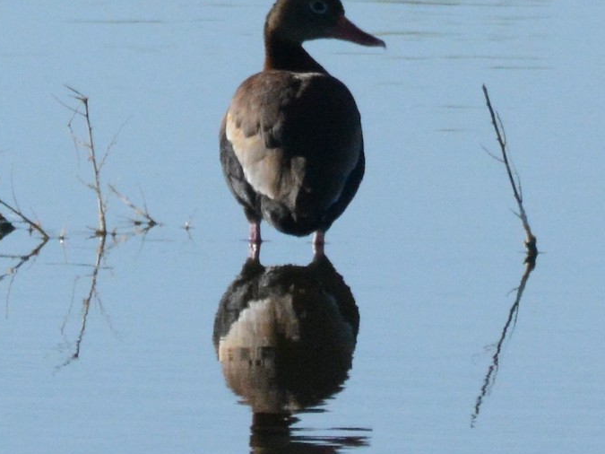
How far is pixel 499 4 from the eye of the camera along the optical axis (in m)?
33.4

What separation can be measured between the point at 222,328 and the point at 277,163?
2360 mm

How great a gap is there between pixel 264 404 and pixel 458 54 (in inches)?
567

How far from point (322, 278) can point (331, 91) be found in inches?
67.3

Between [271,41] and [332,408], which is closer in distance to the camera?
[332,408]

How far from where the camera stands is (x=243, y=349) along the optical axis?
1573 cm

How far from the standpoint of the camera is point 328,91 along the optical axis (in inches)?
772

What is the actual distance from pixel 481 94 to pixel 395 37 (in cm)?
432

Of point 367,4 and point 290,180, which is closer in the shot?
point 290,180

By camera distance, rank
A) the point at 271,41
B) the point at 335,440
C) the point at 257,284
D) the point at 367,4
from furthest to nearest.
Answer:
the point at 367,4
the point at 271,41
the point at 257,284
the point at 335,440

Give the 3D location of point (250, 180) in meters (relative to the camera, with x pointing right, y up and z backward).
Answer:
(-0.23, 0.20, -18.83)

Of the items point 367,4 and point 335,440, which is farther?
point 367,4

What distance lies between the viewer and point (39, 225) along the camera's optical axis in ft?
63.9

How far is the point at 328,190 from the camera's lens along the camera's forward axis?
18.4 m

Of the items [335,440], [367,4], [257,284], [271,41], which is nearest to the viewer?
[335,440]

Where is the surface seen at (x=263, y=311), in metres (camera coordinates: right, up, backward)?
(-0.15, -0.33, -16.91)

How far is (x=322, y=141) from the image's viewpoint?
61.7 feet

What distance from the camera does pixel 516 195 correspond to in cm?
1905

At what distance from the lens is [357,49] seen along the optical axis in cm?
2904

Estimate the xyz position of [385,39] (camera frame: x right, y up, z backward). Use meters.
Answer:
(0.57, 1.28, -29.85)

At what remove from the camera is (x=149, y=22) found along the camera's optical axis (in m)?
30.4

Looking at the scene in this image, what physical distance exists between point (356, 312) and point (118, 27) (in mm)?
13016

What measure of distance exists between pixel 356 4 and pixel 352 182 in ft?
44.5
